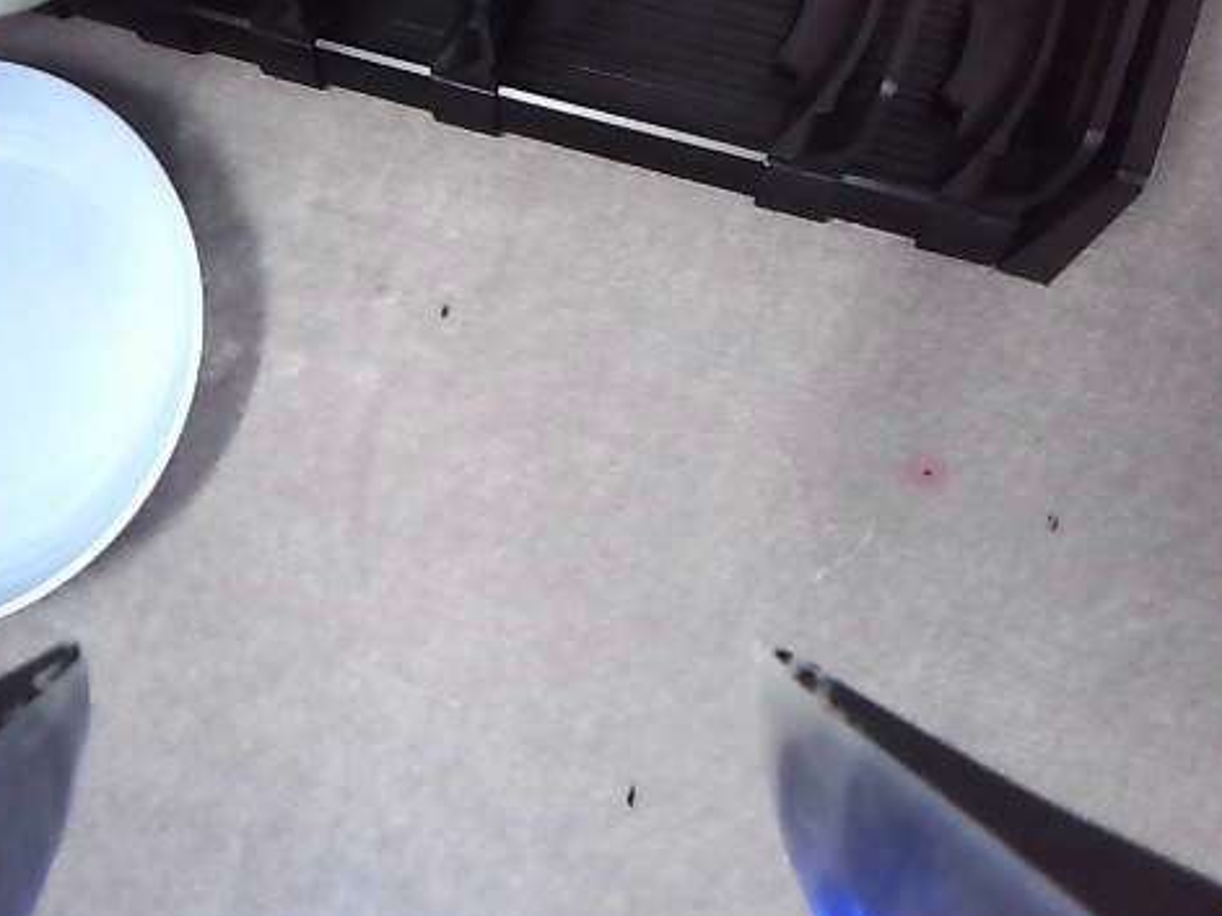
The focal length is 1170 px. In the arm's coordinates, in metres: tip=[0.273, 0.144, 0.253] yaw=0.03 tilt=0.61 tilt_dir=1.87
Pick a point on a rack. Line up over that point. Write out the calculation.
Rack: pixel (893, 40)
Going straight down, the gripper lands at: (573, 699)
Error right in the image ≈ 0.094 m
Error up in the image ≈ 0.181 m
Image right, in the arm's axes = (cos(yaw), sin(yaw)) = (cos(0.03), sin(0.03)) = (1.000, 0.030)
Image up, in the arm's axes = (-sin(yaw), cos(yaw)) = (-0.030, 1.000)
Move = error right · image right + error up · image up = 0.094 · (1.000, 0.030) + 0.181 · (-0.030, 1.000) = (0.089, 0.184) m
Goal = tip + move = (0.273, 0.144) + (0.089, 0.184) = (0.362, 0.328) m
Length of the move = √(0.089² + 0.184²) = 0.204 m
Lined up before the move (within 0.02 m)? 0.204 ≥ 0.02, so no
